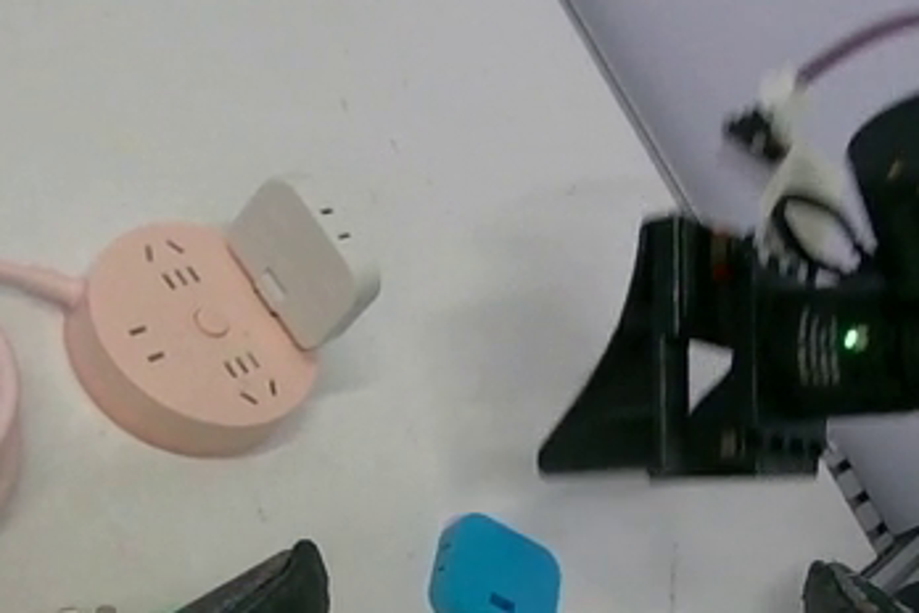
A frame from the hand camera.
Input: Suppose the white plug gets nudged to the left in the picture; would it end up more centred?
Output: no
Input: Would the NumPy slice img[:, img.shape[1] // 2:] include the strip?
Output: no
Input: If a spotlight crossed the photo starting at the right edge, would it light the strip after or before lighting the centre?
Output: after
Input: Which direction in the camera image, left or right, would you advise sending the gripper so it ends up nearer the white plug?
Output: left
